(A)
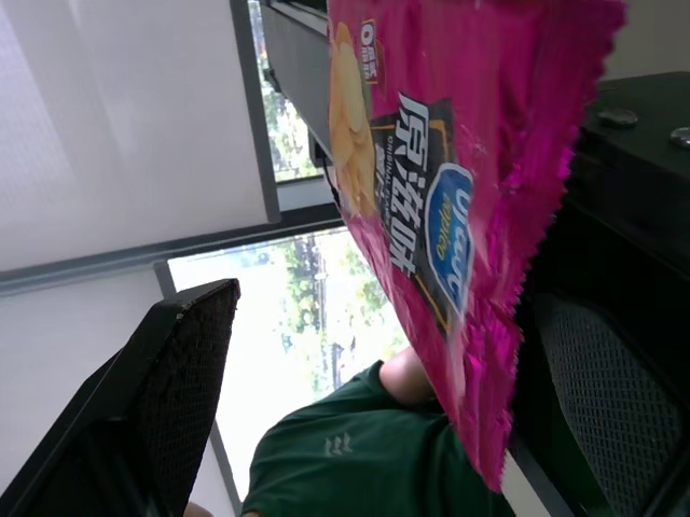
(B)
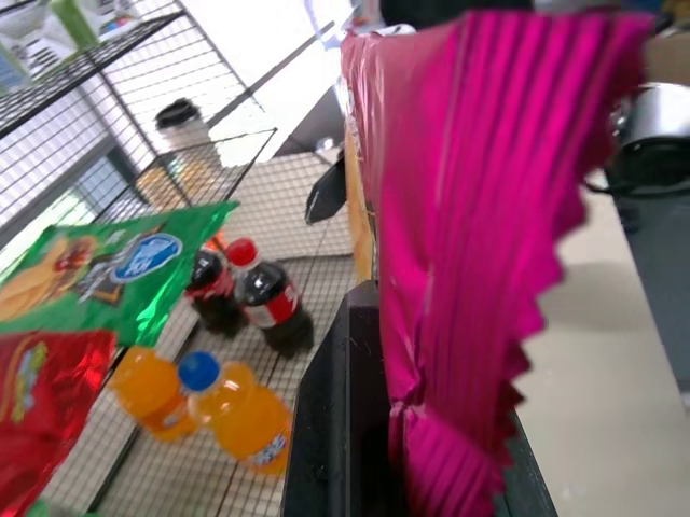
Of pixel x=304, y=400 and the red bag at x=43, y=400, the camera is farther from the red bag at x=43, y=400.
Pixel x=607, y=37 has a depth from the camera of 3.5cm.
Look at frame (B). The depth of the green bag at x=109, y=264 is 31.6cm.
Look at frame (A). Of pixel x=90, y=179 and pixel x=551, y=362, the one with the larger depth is pixel x=90, y=179.
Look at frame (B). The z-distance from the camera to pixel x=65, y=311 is 28.6cm.
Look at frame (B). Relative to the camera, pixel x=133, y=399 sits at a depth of 39.3cm.
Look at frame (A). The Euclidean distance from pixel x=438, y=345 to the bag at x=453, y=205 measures 4.3cm.
